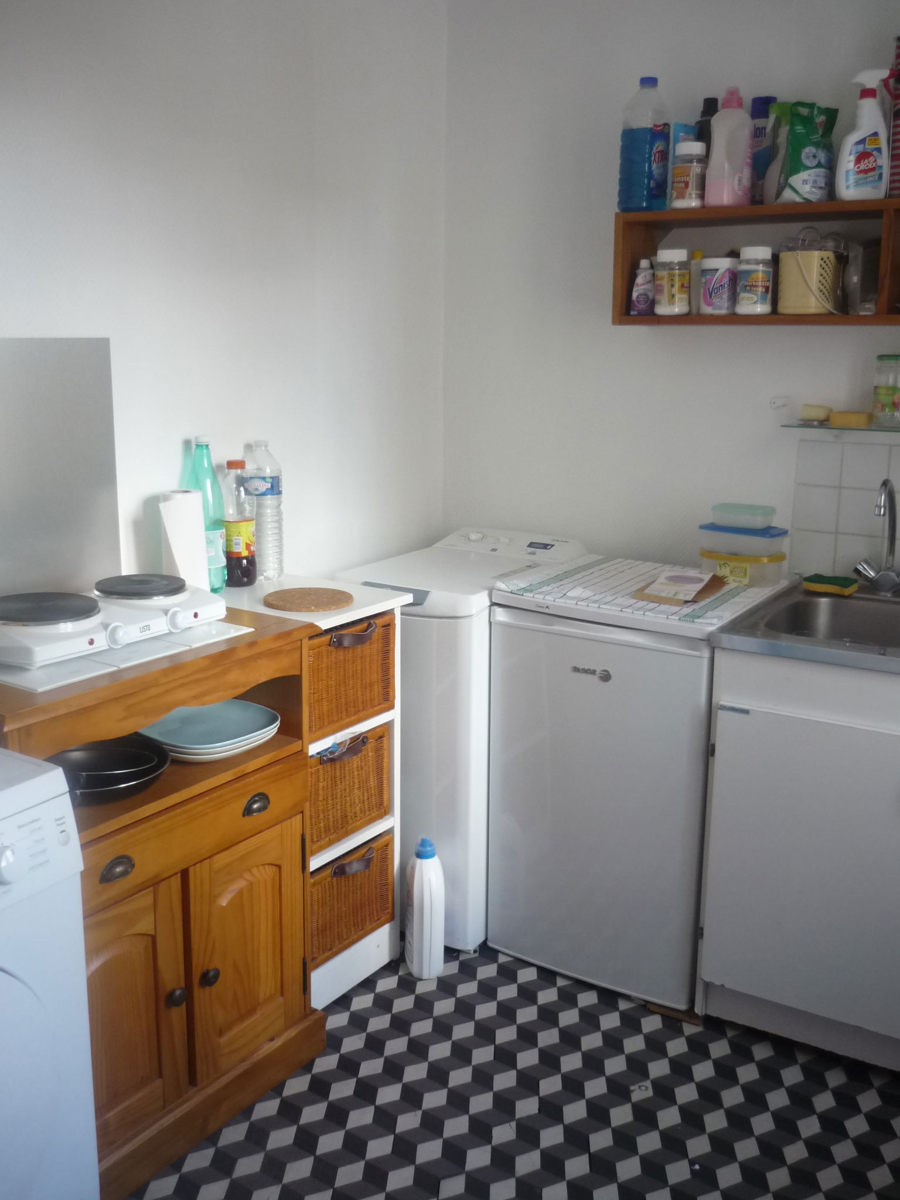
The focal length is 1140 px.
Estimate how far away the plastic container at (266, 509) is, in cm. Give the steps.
Edge pixels: (260, 440), (267, 579)
True span ≈ 32.0 cm
Span in pixels = √((267 - 260)² + (579 - 440)²) = 139 px
Depth = focal length · true span / span in pixels = 1140 · 32.0 / 139 = 262.4 cm
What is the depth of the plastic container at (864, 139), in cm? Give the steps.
Edge pixels: (863, 73), (862, 200)
True span ≈ 27.4 cm
Span in pixels = √((863 - 862)² + (200 - 73)²) = 127 px
Depth = focal length · true span / span in pixels = 1140 · 27.4 / 127 = 246.0 cm
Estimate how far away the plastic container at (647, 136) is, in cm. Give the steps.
Edge pixels: (648, 76), (642, 211)
True span ≈ 32.2 cm
Span in pixels = √((648 - 642)² + (211 - 76)²) = 135 px
Depth = focal length · true span / span in pixels = 1140 · 32.2 / 135 = 271.9 cm
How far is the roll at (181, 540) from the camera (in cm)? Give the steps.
Edge pixels: (181, 490), (189, 585)
True span ≈ 20.8 cm
Span in pixels = √((189 - 181)² + (585 - 490)²) = 95 px
Depth = focal length · true span / span in pixels = 1140 · 20.8 / 95 = 249.6 cm
